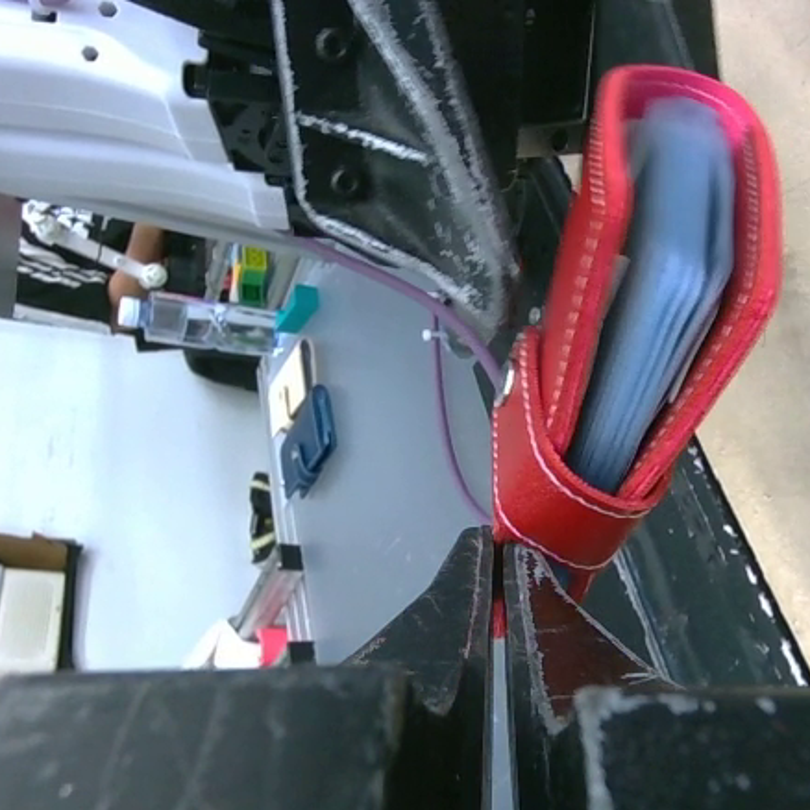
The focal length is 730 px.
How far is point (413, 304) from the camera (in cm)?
57.2
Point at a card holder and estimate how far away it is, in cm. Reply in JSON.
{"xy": [550, 509], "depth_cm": 12.4}
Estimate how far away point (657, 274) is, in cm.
10.4
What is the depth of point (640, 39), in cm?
15.8
